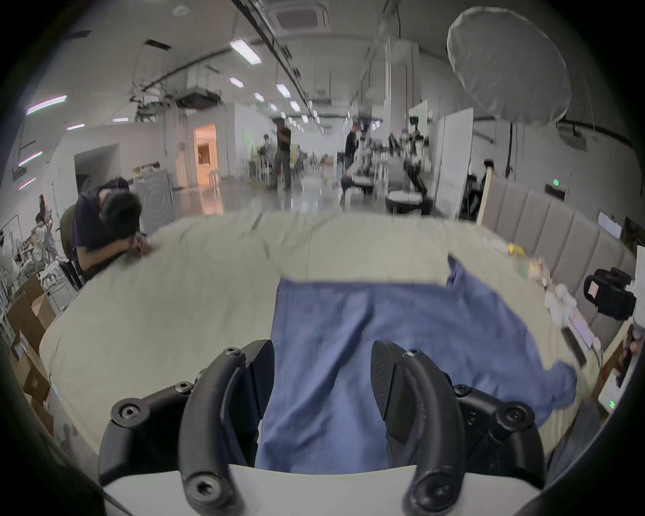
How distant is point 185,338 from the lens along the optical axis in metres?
0.286

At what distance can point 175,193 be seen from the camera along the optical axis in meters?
5.001

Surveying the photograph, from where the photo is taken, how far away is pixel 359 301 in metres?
0.405

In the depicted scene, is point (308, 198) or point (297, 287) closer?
point (297, 287)

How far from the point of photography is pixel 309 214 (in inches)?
37.11

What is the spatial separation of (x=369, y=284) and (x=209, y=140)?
25.546 ft

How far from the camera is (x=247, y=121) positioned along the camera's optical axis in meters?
5.620

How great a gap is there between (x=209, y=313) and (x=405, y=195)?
273.9cm

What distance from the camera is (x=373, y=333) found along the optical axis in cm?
33.0

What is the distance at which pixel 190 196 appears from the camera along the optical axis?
4353 mm

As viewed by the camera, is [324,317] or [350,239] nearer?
[324,317]

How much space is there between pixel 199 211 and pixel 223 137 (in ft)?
13.717

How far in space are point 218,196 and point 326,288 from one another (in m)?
4.872

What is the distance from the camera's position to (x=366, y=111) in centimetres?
556.3

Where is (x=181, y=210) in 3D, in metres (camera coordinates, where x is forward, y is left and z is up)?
(3.298, 3.038, 1.030)

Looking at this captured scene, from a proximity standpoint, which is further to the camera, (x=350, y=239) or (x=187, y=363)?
(x=350, y=239)

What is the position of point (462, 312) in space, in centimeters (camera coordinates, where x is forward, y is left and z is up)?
(36.7, -33.4, -12.9)

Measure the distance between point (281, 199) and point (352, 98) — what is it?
5.396 meters

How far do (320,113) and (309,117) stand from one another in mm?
466

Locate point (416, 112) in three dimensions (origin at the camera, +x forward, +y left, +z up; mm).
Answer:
(2983, -2012, 3150)

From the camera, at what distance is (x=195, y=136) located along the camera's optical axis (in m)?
5.129

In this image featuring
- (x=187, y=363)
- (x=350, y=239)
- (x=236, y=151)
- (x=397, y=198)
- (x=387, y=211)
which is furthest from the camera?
(x=236, y=151)

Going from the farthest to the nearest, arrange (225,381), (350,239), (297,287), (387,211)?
(387,211) > (350,239) > (297,287) > (225,381)
